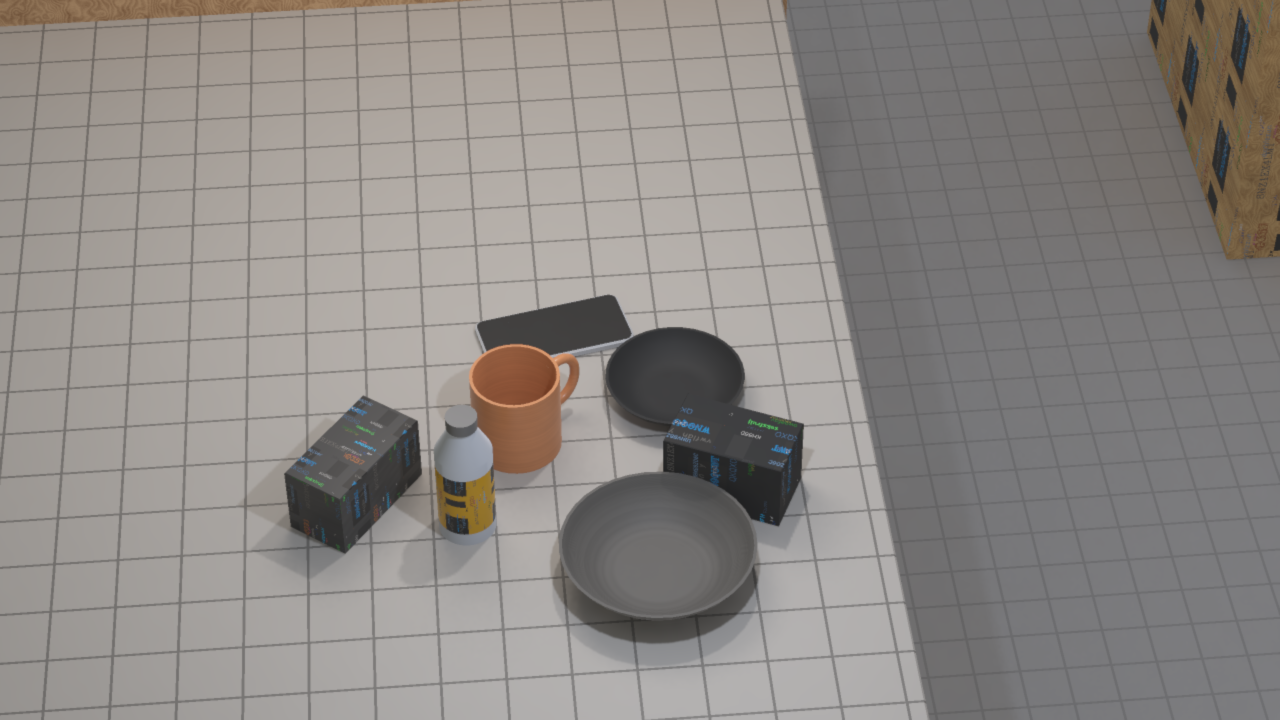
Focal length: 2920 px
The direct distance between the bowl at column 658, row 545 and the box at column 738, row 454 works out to 0.1 metres.
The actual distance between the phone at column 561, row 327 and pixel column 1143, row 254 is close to 1.5 metres.
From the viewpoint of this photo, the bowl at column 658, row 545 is 2.8 metres away.
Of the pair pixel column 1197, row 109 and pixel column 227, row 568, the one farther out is pixel column 1197, row 109.
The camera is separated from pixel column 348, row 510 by 2.7 metres.
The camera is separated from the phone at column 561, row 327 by 3.0 metres.
